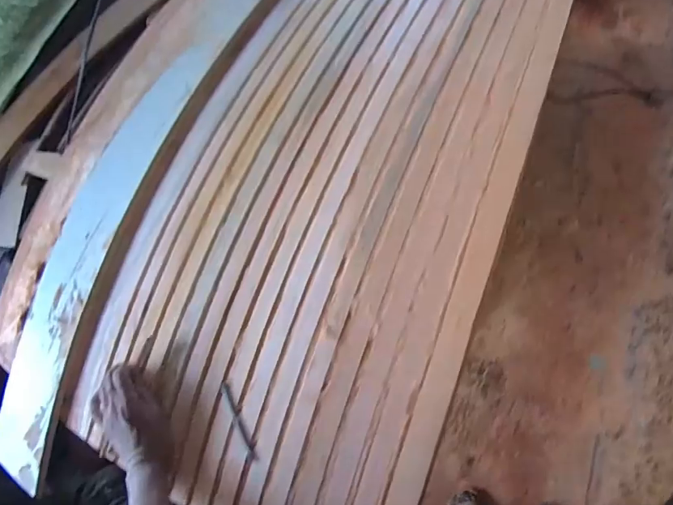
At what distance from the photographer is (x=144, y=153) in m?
0.737

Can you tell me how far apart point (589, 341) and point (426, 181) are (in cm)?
93.8

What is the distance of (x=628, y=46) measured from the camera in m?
1.566

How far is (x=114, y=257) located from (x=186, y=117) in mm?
240

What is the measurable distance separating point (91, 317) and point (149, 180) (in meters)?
0.216

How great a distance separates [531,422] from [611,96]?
1181 mm

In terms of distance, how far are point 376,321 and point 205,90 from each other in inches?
18.75

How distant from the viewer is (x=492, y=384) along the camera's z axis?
1312mm

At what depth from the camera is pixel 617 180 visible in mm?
1370

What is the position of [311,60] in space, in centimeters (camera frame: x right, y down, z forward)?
(-5.1, -29.3, 73.4)

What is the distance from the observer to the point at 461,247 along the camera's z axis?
555mm

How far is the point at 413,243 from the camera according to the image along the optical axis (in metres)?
0.571

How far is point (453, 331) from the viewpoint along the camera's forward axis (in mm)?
524

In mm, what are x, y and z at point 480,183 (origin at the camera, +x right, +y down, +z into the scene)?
(171, -83, 577)

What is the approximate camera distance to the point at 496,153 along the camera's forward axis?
58.7 centimetres

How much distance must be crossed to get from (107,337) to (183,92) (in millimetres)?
390

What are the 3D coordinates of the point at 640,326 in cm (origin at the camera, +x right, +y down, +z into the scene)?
(80.9, 20.4, 114.8)

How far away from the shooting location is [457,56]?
658 mm
